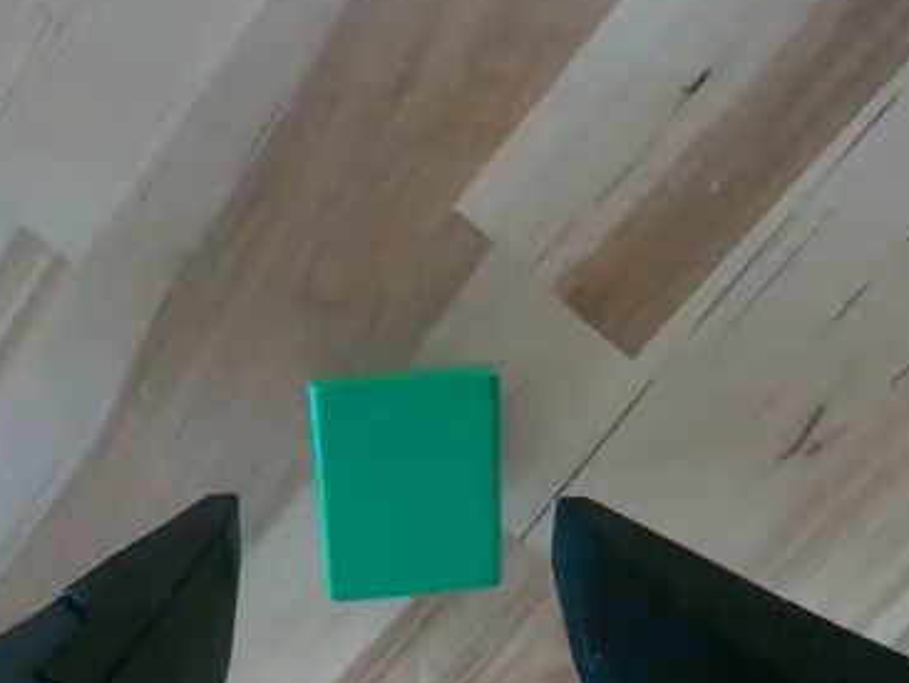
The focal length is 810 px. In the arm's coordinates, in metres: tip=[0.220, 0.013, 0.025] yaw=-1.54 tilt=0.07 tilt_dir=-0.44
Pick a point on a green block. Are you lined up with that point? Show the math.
Green block: at (403, 483)
Spot straight below the gripper: (394, 476)
Gap right in the picture ≈ 0.002 m
Gap up in the picture ≈ -0.001 m
Picture right, in the arm's axes = (cos(yaw), sin(yaw)) = (cos(-1.54), sin(-1.54)) = (0.031, -1.000)
Picture up, in the arm's axes = (-sin(yaw), cos(yaw)) = (1.000, 0.031)
Move = gap right · picture right + gap up · picture up = 0.002 · (0.031, -1.000) + (-0.001) · (1.000, 0.031) = (-0.001, -0.002) m
Target = tip + move = (0.220, 0.013) + (-0.001, -0.002) = (0.219, 0.011) m
Length of the move = √((-0.001)² + (-0.002)²) = 0.002 m
Lined up (within 0.02 m)? 0.002 < 0.02, so yes
